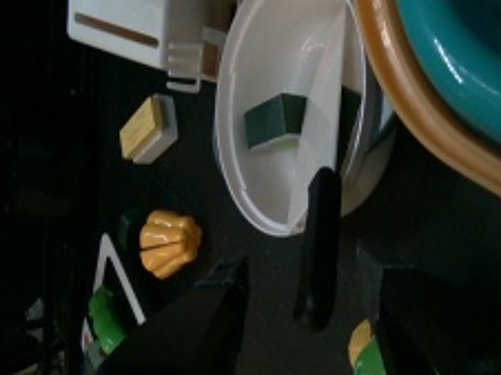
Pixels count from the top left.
With an aperture of 0.03 m, is the gripper too narrow for the black handle at (320, 251)? Return JSON.
Answer:
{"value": false}
Measured from the black handle at (320, 251), is the white bowl at (275, 38) up or down in the camera frame? Return JSON.
Answer:
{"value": "up"}
Which way, closer to the camera or farther from it, must the black handle at (320, 251) be carried to arrive at the white bowl at (275, 38)? Return JSON.
Answer:
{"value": "farther"}
